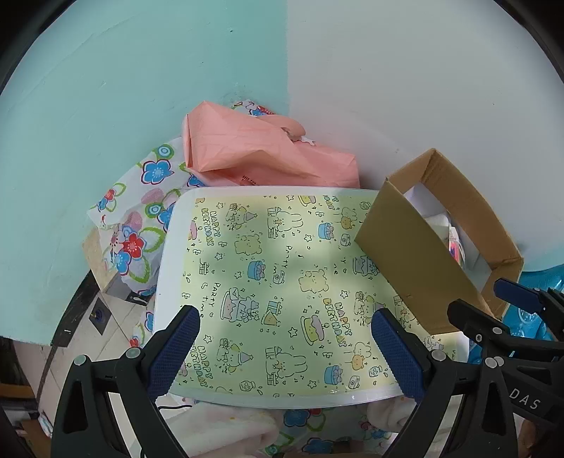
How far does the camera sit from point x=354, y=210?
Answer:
0.377m.
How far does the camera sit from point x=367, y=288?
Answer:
0.323m.
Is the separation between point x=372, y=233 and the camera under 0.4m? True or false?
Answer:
True.
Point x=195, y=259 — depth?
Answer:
0.349m.
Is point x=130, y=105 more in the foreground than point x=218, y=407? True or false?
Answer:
False.
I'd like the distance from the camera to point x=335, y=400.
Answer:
0.264m.
